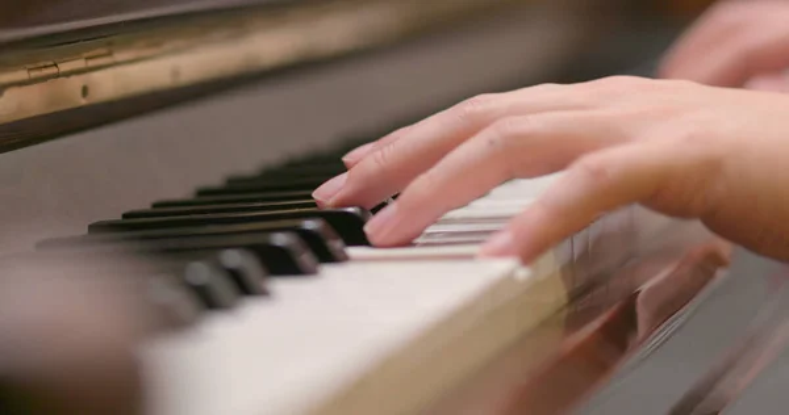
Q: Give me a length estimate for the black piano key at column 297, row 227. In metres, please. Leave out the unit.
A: 0.085
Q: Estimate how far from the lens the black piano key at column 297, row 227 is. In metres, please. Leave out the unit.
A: 0.469
